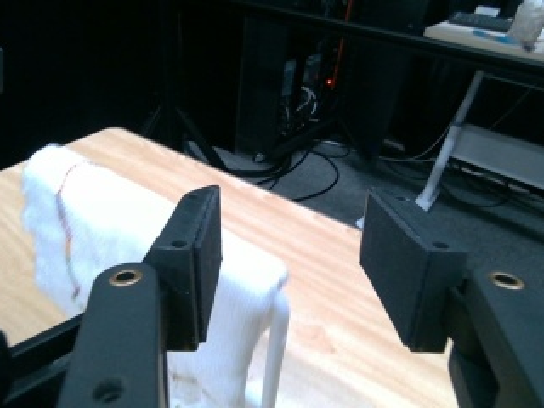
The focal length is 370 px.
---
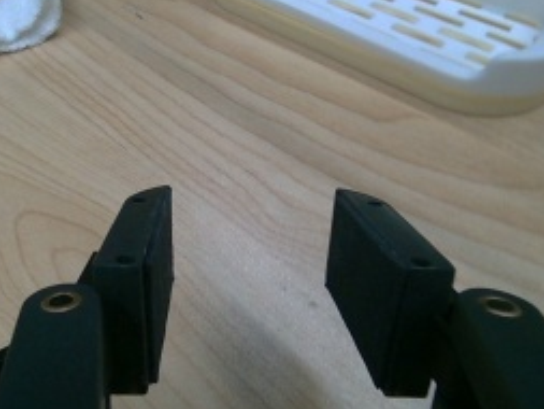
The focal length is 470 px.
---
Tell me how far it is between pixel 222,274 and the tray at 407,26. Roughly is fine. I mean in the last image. Somewhere around 13 cm.
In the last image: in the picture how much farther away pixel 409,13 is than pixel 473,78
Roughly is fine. The gap is 3 cm.
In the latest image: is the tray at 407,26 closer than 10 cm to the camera nope
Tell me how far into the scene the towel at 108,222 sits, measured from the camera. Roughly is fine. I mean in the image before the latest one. Close to 16 cm.
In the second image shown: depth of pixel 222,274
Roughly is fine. Looks like 14 cm.
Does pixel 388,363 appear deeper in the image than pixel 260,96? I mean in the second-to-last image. nope
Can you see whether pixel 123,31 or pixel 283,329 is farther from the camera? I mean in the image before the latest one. Pixel 123,31 lies farther out.
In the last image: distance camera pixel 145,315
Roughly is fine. Approximately 7 cm.
